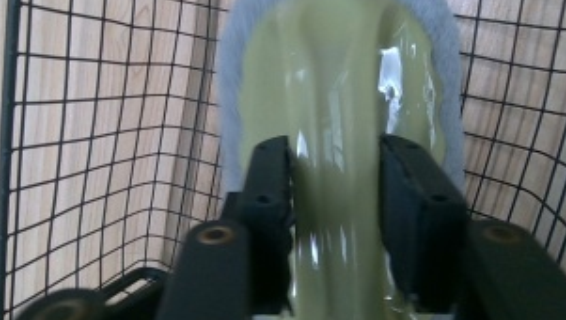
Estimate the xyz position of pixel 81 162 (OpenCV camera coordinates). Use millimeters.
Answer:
(-101, 1, 207)

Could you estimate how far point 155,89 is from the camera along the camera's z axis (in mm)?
182

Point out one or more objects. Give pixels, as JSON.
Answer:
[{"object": "basket mesh", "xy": [100, 110]}]

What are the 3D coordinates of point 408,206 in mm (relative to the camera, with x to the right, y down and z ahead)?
(24, 9, 78)

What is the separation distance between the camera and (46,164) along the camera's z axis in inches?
8.79

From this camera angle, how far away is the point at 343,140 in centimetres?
9.1

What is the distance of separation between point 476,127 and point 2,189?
148 mm

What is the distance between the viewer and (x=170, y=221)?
19.1cm

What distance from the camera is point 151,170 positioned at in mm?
189

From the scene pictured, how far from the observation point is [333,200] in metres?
0.092

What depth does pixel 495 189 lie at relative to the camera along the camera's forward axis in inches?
5.63

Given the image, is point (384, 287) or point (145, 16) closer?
point (384, 287)

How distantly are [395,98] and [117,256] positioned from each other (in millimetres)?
165

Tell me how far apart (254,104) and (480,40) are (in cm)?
8.5

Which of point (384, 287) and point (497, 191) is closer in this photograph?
point (384, 287)

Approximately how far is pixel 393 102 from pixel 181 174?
0.114 meters

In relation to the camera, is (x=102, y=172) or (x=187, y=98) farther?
(x=102, y=172)

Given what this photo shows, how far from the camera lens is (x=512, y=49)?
0.133 metres
